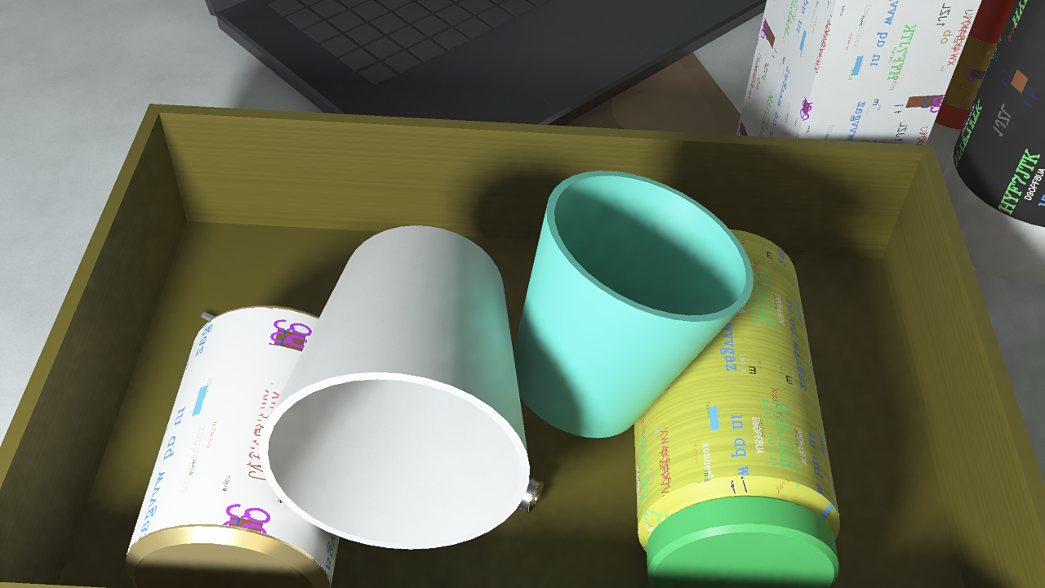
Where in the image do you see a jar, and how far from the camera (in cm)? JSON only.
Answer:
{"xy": [741, 452], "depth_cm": 40.6}

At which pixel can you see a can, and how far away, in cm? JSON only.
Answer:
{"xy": [220, 473], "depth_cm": 39.4}

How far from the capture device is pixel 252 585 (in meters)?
0.401

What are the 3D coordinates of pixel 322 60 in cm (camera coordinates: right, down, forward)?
(-12.1, -14.1, 67.1)

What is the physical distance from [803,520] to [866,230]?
22.3 centimetres

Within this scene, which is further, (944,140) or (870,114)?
(944,140)

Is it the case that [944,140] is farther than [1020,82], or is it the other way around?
[944,140]

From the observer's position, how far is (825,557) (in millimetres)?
400

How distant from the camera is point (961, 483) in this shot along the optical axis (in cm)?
46.6

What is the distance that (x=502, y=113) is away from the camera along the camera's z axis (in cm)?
64.3

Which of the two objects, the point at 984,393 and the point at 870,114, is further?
the point at 870,114

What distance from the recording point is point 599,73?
2.208 feet

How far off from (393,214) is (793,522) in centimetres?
27.4

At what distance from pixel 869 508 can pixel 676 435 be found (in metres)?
0.115

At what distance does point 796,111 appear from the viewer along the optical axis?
1.786 ft

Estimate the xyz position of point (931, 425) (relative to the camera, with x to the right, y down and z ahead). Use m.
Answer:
(0.185, 0.060, 0.503)

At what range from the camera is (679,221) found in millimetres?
434

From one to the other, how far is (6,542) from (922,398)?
0.391 meters

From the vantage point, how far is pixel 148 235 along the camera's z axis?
0.527 metres
